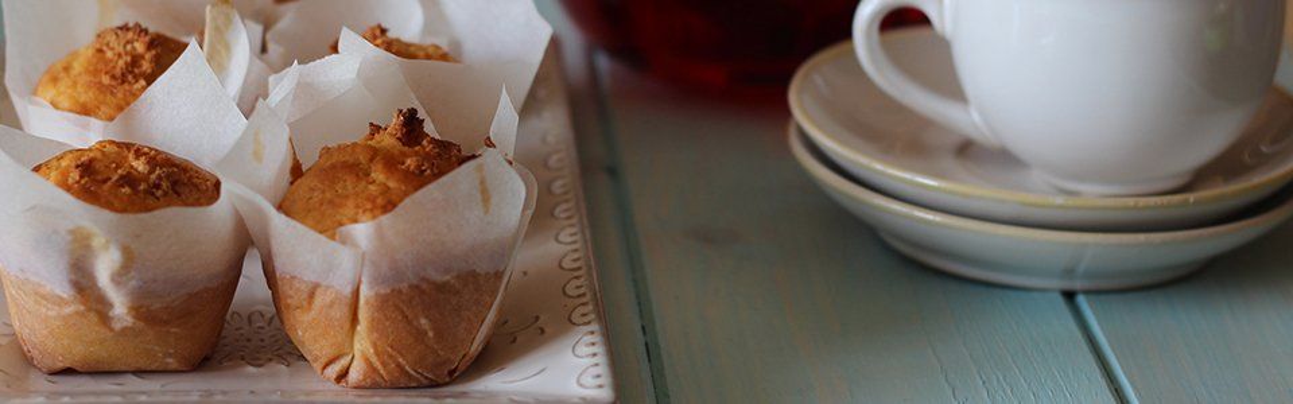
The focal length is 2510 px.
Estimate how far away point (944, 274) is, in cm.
77.8
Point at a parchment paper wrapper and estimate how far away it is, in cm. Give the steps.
Position in the image: (398, 255)
Opposite edges: (371, 58), (408, 384)
Size in the image = √((408 − 371)² + (384 − 58)²) = 328 px
Physical size ≈ 8.7 cm
Distance from the camera = focal length × physical size ÷ size in the image = 2510 × 8.7 ÷ 328 = 66.6 cm
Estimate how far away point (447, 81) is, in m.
0.744
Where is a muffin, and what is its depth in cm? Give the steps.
Position in the image: (395, 314)
Opposite edges: (371, 125), (395, 387)
Size in the image = √((395 − 371)² + (387 − 125)²) = 263 px
Physical size ≈ 6.9 cm
Distance from the camera = focal length × physical size ÷ size in the image = 2510 × 6.9 ÷ 263 = 65.9 cm
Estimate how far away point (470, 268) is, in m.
0.667
